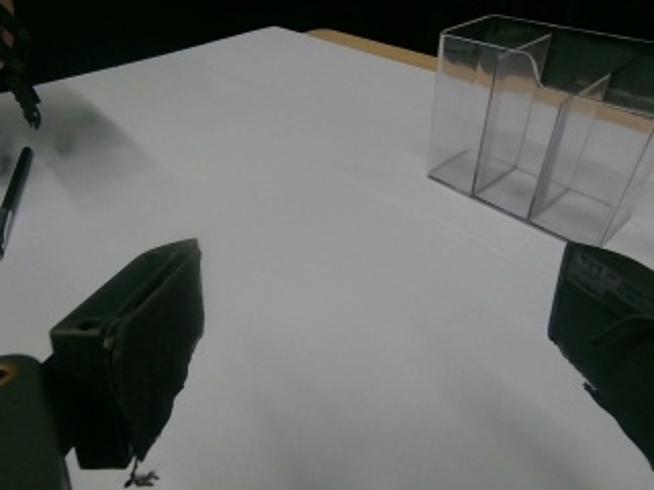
Tell me the distance from the viewpoint to the brush at <7, 205>.

roughly 0.316 metres

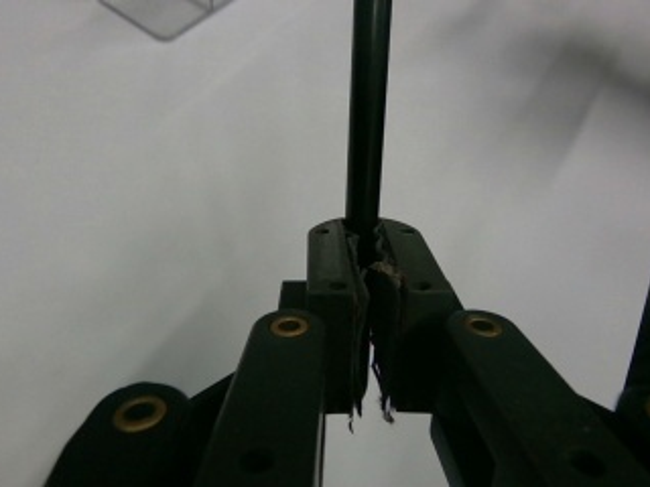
Tell me the distance from the viewpoint to the pen at <368, 100>.

roughly 0.098 metres

